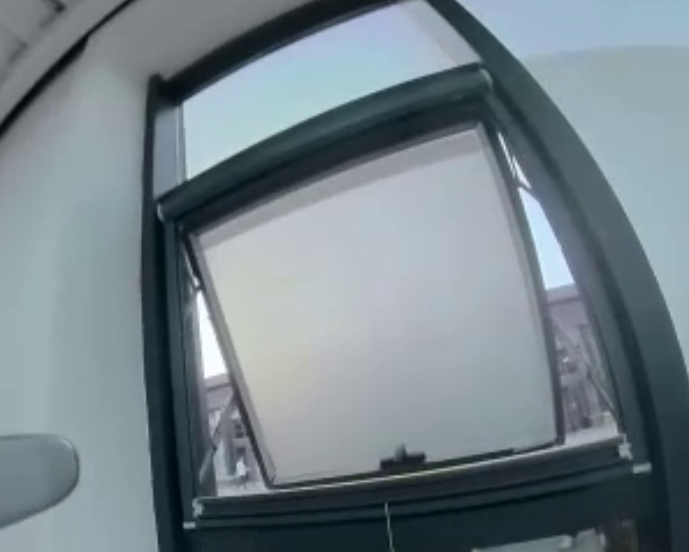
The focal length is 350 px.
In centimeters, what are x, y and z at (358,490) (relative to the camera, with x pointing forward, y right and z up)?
(49.5, 3.6, -33.4)

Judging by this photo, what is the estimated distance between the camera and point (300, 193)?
919mm

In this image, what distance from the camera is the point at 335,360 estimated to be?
0.875m

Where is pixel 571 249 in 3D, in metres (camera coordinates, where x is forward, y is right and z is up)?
(0.614, 0.396, 0.065)

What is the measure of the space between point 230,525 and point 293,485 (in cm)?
36.0

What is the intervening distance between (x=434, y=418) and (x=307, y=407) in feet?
1.073

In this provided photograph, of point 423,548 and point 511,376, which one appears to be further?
point 511,376

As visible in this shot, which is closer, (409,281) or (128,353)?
(128,353)

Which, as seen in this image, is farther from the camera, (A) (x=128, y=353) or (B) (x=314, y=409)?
(B) (x=314, y=409)

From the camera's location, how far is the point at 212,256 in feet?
3.088

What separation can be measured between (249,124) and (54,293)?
0.776 meters

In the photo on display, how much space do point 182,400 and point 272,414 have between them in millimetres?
311

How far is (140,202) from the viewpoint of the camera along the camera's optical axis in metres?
0.879

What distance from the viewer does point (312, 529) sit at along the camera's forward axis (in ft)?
1.588

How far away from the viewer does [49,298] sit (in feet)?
1.648

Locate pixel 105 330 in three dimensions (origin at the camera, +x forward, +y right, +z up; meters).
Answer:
(0.594, -0.470, -0.084)

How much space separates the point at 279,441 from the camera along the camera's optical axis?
0.875 meters

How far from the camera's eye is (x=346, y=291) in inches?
34.84

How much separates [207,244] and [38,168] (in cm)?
51.7

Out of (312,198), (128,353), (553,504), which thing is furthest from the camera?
(312,198)

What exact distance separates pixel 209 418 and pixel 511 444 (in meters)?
0.744

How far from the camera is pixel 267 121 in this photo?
1052 millimetres

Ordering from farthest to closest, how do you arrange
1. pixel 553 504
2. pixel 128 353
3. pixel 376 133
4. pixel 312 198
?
pixel 312 198
pixel 376 133
pixel 128 353
pixel 553 504
